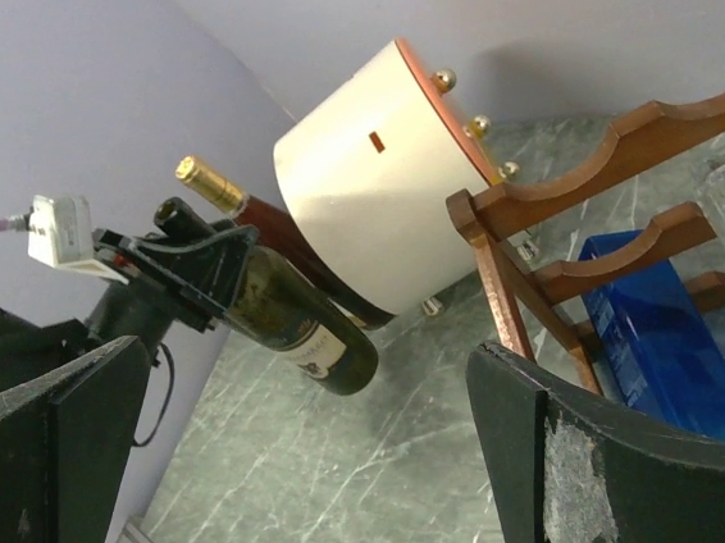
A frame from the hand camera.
### Right or left? Which way must the blue bottle at <670, 369> be moved for it to appear horizontally centred in the photo?
Left.

### From the camera's view, to reach the wine bottle at <251, 210>, which way must the blue bottle at <670, 369> travel horizontally?
Left.

### When the blue bottle at <670, 369> is moved to the wine bottle at <251, 210>, is the motion up or down in the image?
Up.

